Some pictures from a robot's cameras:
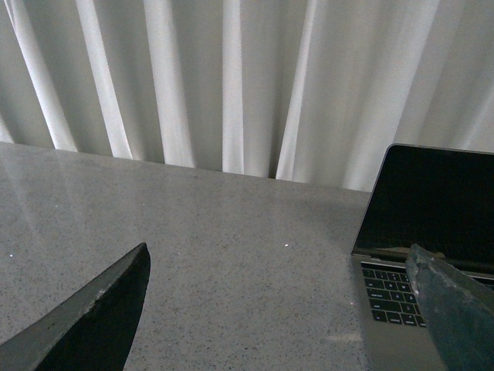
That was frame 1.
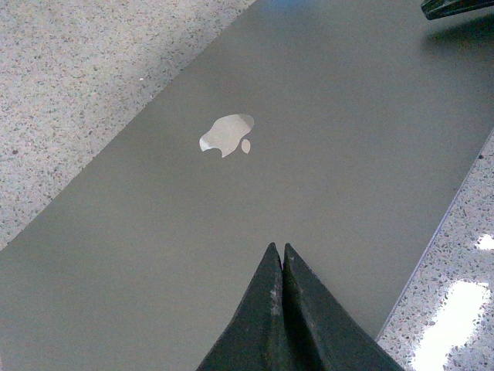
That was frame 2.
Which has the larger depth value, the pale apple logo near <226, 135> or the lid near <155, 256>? pale apple logo
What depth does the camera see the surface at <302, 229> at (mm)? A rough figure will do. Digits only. 202
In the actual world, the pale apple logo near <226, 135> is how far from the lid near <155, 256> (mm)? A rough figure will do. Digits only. 101
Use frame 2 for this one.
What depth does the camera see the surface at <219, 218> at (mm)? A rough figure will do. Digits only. 208
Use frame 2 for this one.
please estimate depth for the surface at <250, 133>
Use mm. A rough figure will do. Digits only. 233
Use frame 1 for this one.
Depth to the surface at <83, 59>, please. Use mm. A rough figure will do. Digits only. 663
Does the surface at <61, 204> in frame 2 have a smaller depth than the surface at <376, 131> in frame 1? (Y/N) Y
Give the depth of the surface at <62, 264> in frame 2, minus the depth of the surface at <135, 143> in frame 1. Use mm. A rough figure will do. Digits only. -539
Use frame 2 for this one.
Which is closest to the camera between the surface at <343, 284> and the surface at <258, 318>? surface at <258, 318>
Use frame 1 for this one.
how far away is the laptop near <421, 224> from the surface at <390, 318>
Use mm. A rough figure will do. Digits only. 142
